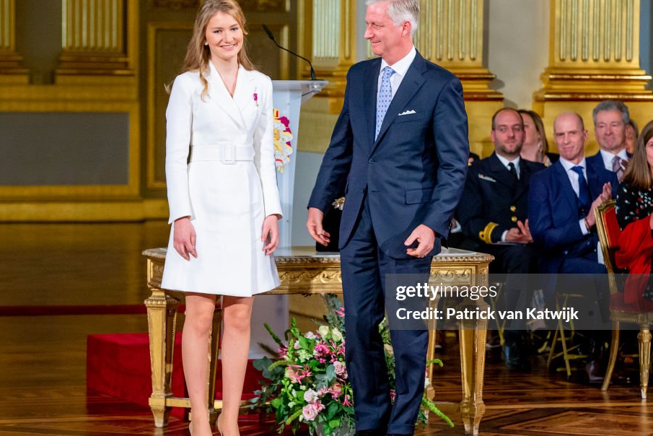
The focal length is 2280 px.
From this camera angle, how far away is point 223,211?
25.2 ft

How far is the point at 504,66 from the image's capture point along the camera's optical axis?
14.9 meters

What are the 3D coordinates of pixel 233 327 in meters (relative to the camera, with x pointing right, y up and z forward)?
(-0.32, -0.38, 7.86)

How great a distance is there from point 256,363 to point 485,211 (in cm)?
381

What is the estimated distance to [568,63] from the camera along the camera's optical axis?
1472 centimetres

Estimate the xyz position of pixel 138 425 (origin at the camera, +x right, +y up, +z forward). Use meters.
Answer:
(-0.73, -0.81, 8.87)

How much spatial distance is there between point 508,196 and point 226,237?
16.5ft

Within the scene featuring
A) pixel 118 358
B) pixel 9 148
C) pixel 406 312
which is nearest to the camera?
pixel 406 312

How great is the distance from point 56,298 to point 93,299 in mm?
277

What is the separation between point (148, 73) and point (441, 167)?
799 inches

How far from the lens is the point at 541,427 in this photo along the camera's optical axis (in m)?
8.88

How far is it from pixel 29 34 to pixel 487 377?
16.6 meters

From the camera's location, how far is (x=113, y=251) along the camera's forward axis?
68.2 feet

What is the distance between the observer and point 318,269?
8.66m

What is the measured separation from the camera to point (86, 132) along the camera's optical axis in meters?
26.6

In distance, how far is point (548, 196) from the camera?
1177cm

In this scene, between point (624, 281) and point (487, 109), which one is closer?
point (624, 281)

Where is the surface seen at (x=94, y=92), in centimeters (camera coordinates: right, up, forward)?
(-272, 147, 2660)

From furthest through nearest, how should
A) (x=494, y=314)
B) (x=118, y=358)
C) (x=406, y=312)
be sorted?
(x=494, y=314), (x=118, y=358), (x=406, y=312)

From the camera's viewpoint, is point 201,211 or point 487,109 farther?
point 487,109

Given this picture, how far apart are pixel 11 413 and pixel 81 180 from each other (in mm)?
17591

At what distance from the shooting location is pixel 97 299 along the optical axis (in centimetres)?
1525

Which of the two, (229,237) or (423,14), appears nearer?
(229,237)
